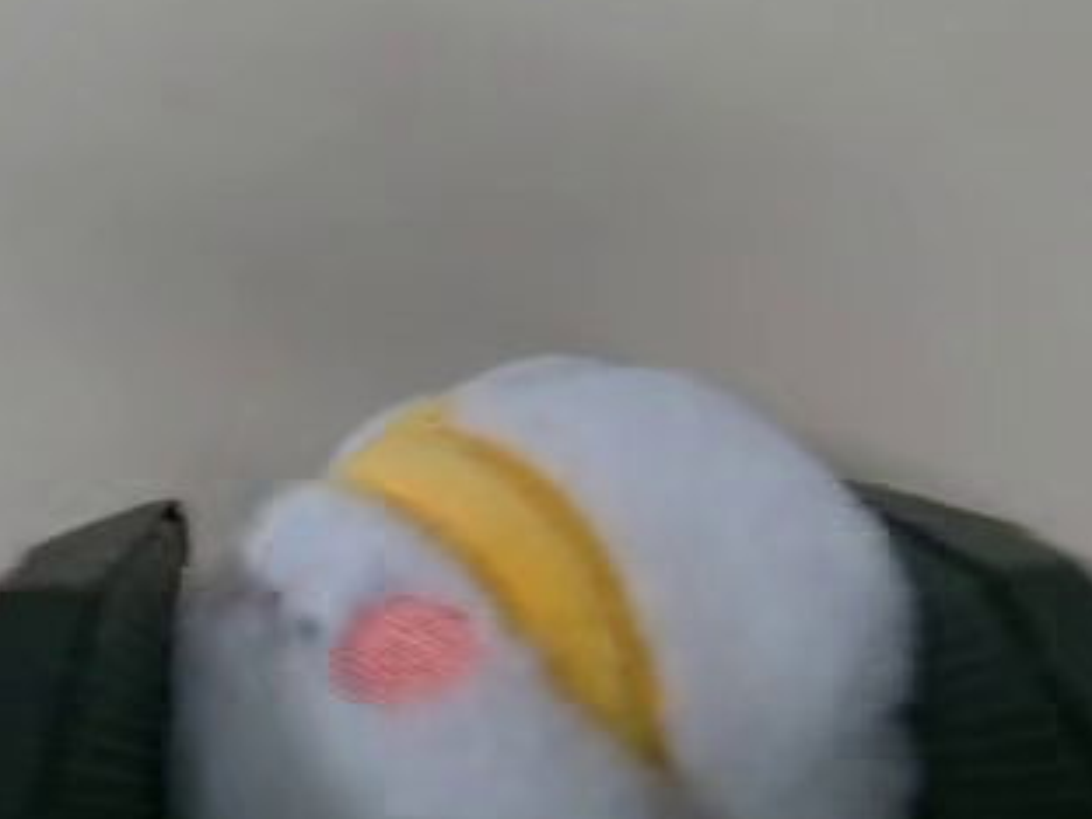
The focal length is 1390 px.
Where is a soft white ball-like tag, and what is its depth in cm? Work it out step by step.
Pixel: (544, 757)
Edge pixels: (176, 789), (911, 789)
Span in the image = 911 − 176 = 735 px
True span ≈ 4.3 cm
Depth = focal length × true span ÷ span in the image = 1390 × 4.3 ÷ 735 = 8.1 cm
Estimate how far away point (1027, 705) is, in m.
0.070
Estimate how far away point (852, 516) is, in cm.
8.5
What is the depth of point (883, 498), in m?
0.091
